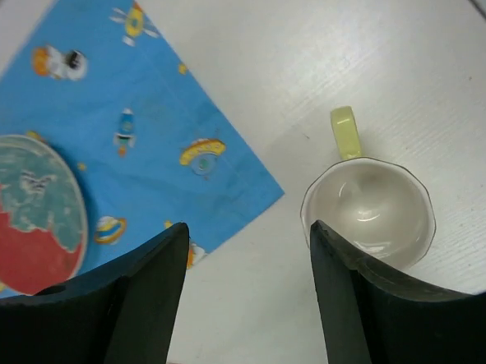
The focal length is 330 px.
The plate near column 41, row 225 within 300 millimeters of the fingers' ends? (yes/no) no
